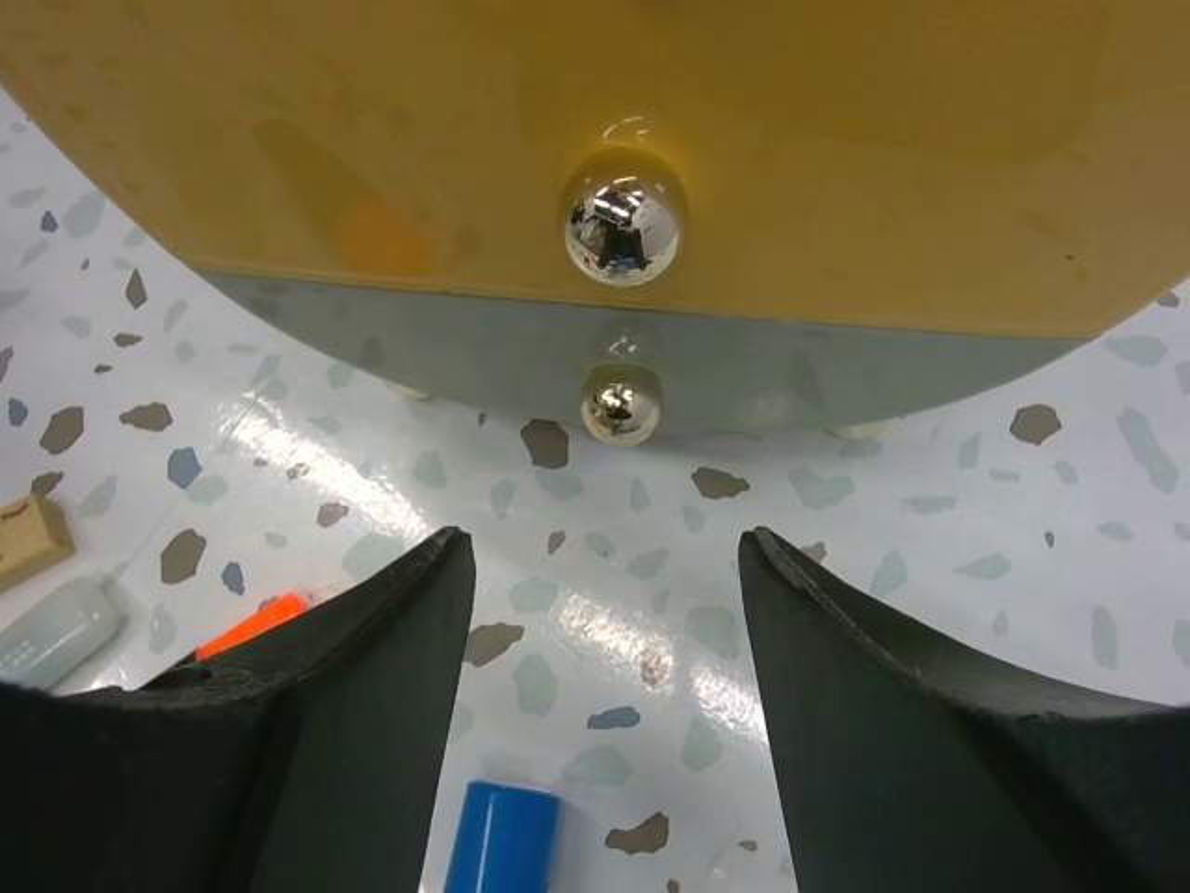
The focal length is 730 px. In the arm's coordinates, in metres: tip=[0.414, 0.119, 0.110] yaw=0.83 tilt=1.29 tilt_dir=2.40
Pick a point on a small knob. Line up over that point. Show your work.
Small knob: at (621, 395)
Going straight down, the gripper lands at: (613, 630)
Offset right in the picture ≈ 0.004 m
Offset up in the picture ≈ 0.049 m
Picture right, in the arm's axes = (cos(yaw), sin(yaw)) = (cos(0.83), sin(0.83)) = (0.675, 0.738)
Picture up, in the arm's axes = (-sin(yaw), cos(yaw)) = (-0.738, 0.675)
Move = offset right * picture right + offset up * picture up = 0.004 * (0.675, 0.738) + 0.049 * (-0.738, 0.675) = (-0.033, 0.036) m
Target = tip + move = (0.414, 0.119) + (-0.033, 0.036) = (0.381, 0.155) m
Length of the move = sqrt((-0.033)^2 + 0.036^2) = 0.049 m
Lined up before moving (within 0.02 m)? 0.049 >= 0.02, so no
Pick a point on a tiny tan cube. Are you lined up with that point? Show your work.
Tiny tan cube: at (34, 538)
Going straight down, the gripper lands at: (613, 630)
Offset right in the picture ≈ -0.189 m
Offset up in the picture ≈ 0.028 m
Picture right, in the arm's axes = (cos(yaw), sin(yaw)) = (cos(0.83), sin(0.83)) = (0.675, 0.738)
Picture up, in the arm's axes = (-sin(yaw), cos(yaw)) = (-0.738, 0.675)
Move = offset right * picture right + offset up * picture up = -0.189 * (0.675, 0.738) + 0.028 * (-0.738, 0.675) = (-0.148, -0.121) m
Target = tip + move = (0.414, 0.119) + (-0.148, -0.121) = (0.266, -0.002) m
Length of the move = sqrt((-0.148)^2 + (-0.121)^2) = 0.191 m
Lined up (within 0.02 m)? 0.191 >= 0.02, so no
